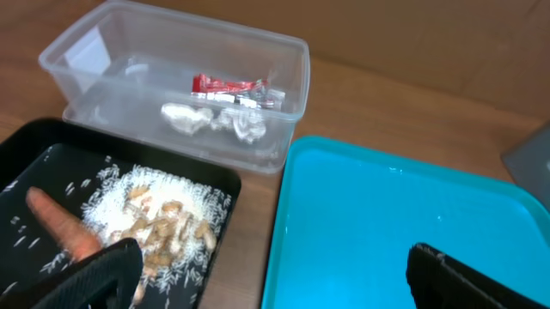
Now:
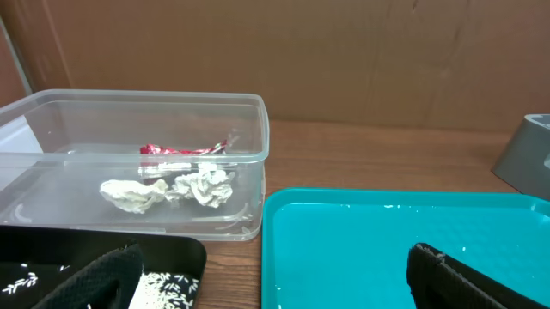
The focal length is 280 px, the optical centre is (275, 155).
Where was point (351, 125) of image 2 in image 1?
[388, 79]
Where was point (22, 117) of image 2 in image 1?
[96, 27]
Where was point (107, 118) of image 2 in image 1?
[164, 35]
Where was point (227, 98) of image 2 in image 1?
[276, 39]
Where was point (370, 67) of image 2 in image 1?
[426, 24]
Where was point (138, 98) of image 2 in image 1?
[194, 22]
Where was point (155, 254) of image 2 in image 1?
[202, 172]
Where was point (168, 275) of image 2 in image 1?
[210, 187]
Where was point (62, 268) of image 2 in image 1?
[135, 165]
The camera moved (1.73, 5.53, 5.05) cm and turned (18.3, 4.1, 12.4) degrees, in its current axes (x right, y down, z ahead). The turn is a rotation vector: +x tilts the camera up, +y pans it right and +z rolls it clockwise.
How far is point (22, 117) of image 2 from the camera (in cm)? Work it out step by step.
Match in image 1: (96, 27)
Lens distortion: small
Corrected for the turn = (96, 27) rotated by (-18.3, -4.1, -12.4) degrees = (66, 161)
Disparity in x = 66 - 22 = 44 px
Pixels from centre = 66 - 275 = -209 px
Depth = (focal length * move right - pixels from centre * move ahead) / disparity = (280 * 1.73 - (-209) * 5.05) / 44 = (484.4 - (-1055.45)) / 44 = 1539.85 / 44 = 35.0 cm
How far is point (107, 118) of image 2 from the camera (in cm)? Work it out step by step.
Match in image 1: (164, 35)
Lens distortion: small
Corrected for the turn = (164, 35) rotated by (-18.3, -4.1, -12.4) degrees = (135, 155)
Disparity in y = 155 - 118 = 37 px
Pixels from centre = 155 - 155 = 0 px
Depth = (focal length * move down - pixels from centre * move ahead) / disparity = (280 * 5.53 - 0 * 5.05) / 37 = (1548.4 - 0) / 37 = 1548.4 / 37 = 41.8 cm
